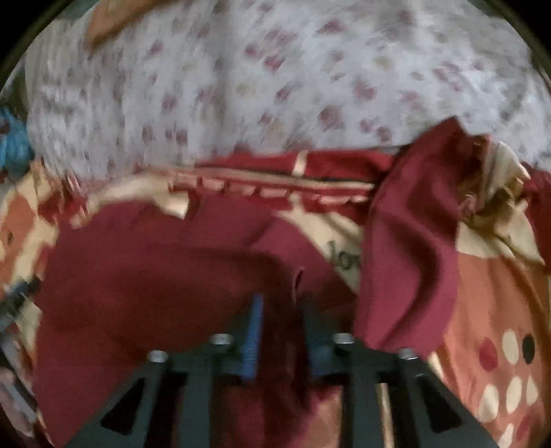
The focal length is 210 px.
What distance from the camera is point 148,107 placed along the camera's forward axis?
0.732 feet

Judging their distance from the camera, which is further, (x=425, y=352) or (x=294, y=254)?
(x=294, y=254)

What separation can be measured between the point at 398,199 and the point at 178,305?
24.2 centimetres

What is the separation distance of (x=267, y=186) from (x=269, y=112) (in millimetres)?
92

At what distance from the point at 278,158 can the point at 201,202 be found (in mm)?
103

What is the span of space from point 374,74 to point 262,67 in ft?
0.449

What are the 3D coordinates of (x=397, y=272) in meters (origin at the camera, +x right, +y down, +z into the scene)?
(0.088, 0.021, 0.139)

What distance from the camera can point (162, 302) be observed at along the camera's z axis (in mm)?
151

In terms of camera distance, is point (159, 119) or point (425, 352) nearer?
point (425, 352)

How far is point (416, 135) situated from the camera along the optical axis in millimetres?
196

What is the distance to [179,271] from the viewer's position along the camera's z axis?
0.166m

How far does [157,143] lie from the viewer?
25.1cm

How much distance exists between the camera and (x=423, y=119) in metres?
0.185

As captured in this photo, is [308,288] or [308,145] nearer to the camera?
[308,288]

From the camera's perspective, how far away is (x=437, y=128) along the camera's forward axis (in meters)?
0.181

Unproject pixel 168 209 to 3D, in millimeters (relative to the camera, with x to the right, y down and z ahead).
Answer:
(-131, -41, 230)

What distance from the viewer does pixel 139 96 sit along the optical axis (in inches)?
8.43

